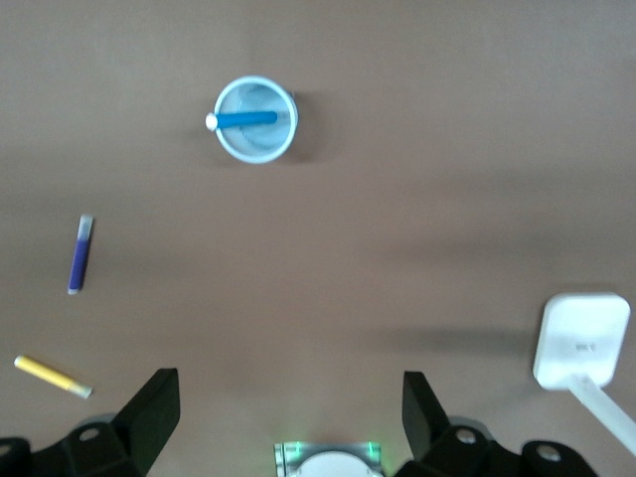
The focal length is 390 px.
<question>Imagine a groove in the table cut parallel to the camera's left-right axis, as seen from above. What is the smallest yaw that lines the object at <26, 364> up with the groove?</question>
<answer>36°</answer>
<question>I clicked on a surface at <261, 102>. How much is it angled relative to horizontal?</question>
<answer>10°</answer>
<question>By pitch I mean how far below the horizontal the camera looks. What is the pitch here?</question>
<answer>70°</answer>
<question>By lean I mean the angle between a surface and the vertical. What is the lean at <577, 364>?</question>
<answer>88°</answer>
